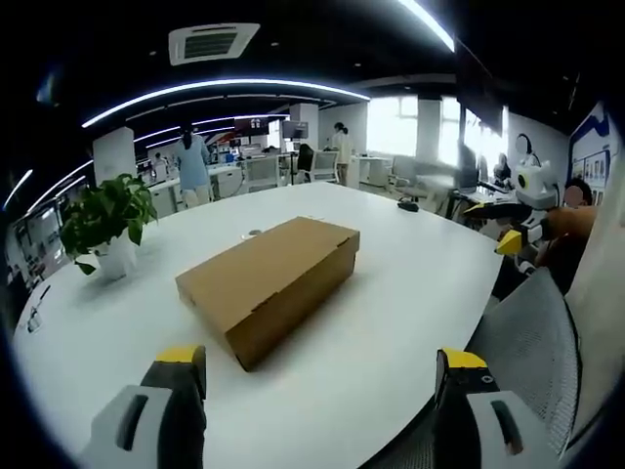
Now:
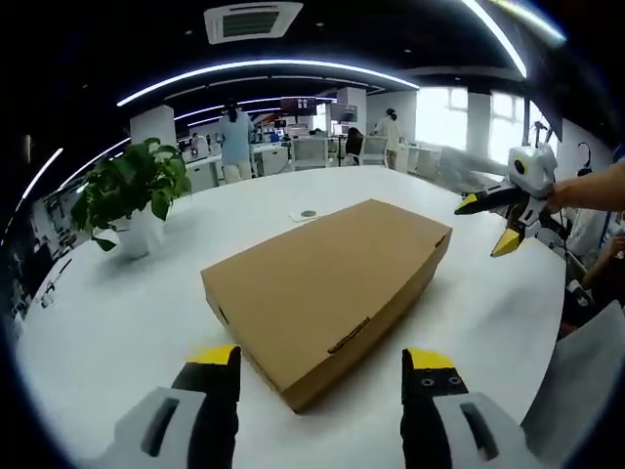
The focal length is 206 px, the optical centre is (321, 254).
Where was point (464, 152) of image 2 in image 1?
[414, 158]
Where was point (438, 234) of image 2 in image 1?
[344, 237]
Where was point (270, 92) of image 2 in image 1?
[226, 111]
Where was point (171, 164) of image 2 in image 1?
[140, 195]
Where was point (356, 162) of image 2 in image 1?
[308, 178]
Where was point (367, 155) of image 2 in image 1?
[318, 170]
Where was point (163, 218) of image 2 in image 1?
[137, 242]
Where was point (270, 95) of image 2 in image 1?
[225, 114]
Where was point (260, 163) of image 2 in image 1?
[216, 185]
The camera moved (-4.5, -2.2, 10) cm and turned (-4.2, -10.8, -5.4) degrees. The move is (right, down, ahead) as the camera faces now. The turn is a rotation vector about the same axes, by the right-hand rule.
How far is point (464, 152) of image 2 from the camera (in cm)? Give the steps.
Same point in image 1: (414, 158)
Lens distortion: too large to triangulate
Depth by eye ~ 329.8 cm
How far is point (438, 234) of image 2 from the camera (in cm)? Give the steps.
Same point in image 1: (344, 237)
Lens distortion: too large to triangulate
Depth by eye ~ 24.3 cm
